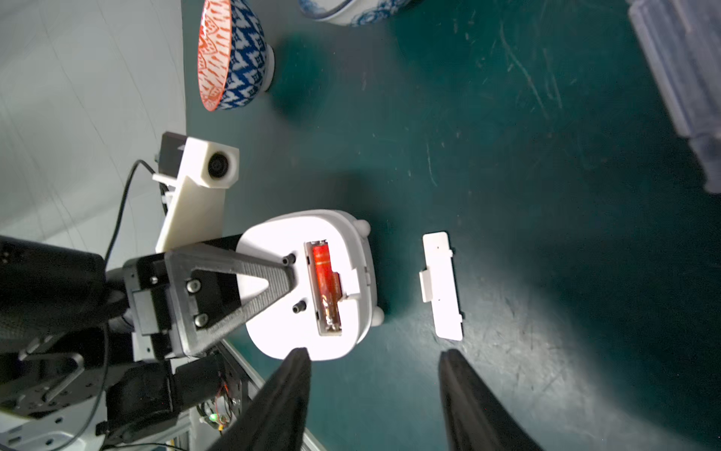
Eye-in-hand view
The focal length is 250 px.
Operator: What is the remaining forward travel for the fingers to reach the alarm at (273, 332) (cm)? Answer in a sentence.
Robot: Counting only the direction the gripper points, the alarm at (273, 332) is ahead of the jaw tips by 5.9 cm.
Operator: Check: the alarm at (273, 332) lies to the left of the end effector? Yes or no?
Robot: Yes
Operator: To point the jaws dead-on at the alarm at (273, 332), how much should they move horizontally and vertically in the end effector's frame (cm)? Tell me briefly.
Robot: Shift 6.4 cm to the left and 5.2 cm down.
